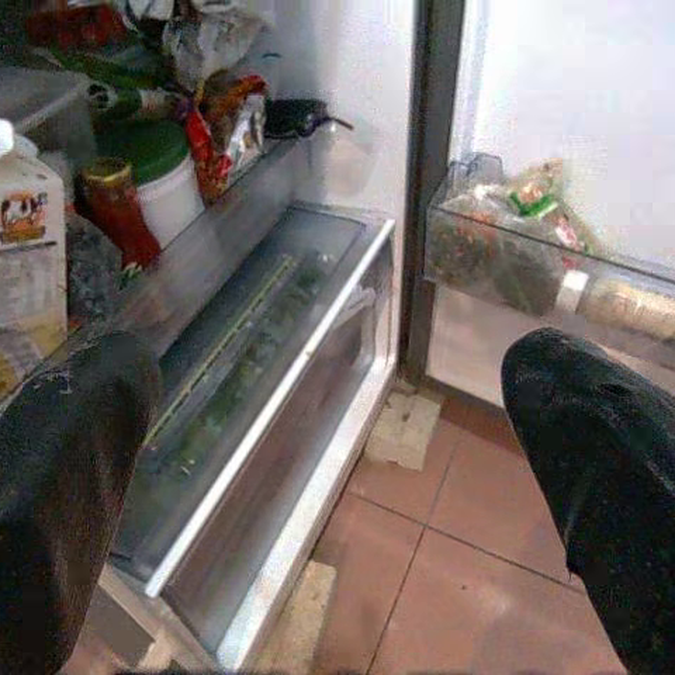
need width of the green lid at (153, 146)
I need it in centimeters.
7.4 cm
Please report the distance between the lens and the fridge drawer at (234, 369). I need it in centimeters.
57.7 cm
